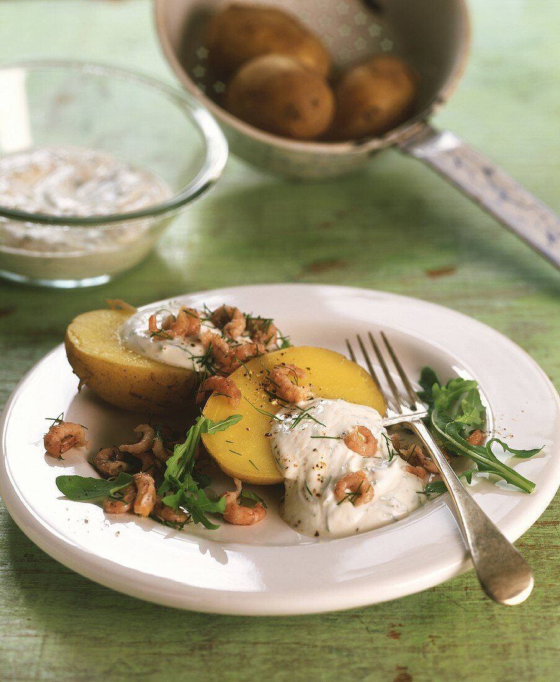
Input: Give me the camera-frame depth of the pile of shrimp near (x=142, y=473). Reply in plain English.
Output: Looks like 0.580 m.
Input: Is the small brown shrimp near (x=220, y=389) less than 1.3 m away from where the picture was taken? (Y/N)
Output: Y
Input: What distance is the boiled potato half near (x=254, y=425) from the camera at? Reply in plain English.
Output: It's roughly 0.595 m from the lens.
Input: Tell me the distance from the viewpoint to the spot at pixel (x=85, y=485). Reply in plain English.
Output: The spot at pixel (x=85, y=485) sits about 0.568 m away.
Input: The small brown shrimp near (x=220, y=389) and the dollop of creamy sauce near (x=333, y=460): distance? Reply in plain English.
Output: Straight line: 0.074 m.
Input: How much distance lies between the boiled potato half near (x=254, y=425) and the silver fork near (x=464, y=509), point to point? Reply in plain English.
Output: About 0.113 m apart.
